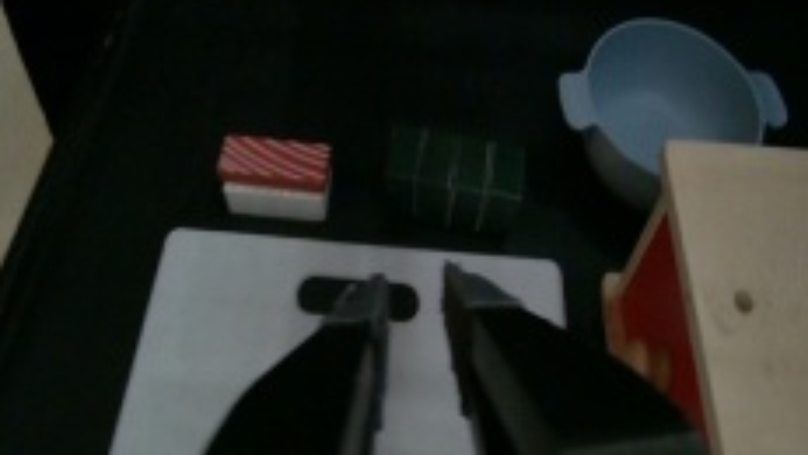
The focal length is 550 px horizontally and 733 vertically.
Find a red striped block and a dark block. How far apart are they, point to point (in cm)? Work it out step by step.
Red striped block: pixel (281, 162), depth: about 37.3 cm
Dark block: pixel (466, 162), depth: about 36.5 cm
Difference in the image plane: about 12.4 cm
Depth difference = 37.3 - 36.5 = 0.8 cm
Total distance = sqrt(difference in the image plane^2 + depth difference^2) = sqrt(12.4^2 + 0.8^2) = 12.4 cm
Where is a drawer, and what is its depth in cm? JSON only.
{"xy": [764, 309], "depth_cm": 23.7}
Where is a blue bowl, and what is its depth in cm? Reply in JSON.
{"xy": [683, 92], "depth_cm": 40.1}
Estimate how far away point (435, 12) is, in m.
0.498
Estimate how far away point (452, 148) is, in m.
0.370
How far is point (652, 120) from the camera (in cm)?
40.7
